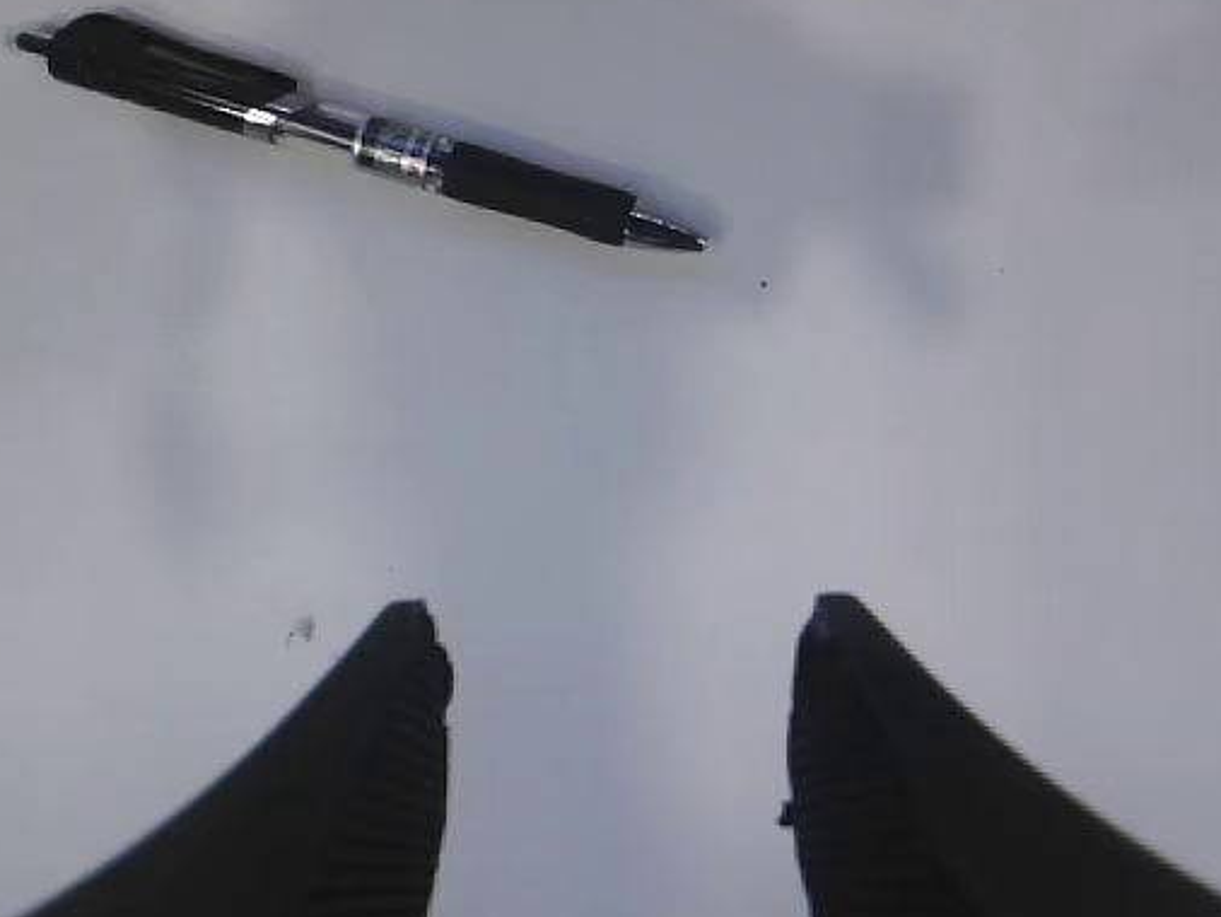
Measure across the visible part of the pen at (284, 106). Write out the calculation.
Physical span ≈ 14.6 cm
Endpoints: (35, 31), (695, 231)
Apparent span = √((695 - 35)² + (231 - 31)²) = 690 px
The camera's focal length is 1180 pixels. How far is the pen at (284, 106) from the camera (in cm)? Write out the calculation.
Distance from the camera = focal length × physical span / apparent span = 1180 × 14.6 / 690 = 25.0 cm
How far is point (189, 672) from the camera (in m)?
0.273
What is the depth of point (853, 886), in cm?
9.6
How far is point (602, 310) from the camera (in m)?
0.248
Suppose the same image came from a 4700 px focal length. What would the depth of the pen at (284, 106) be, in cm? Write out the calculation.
Distance from the camera = focal length × physical span / apparent span = 4700 × 14.6 / 690 = 99.4 cm
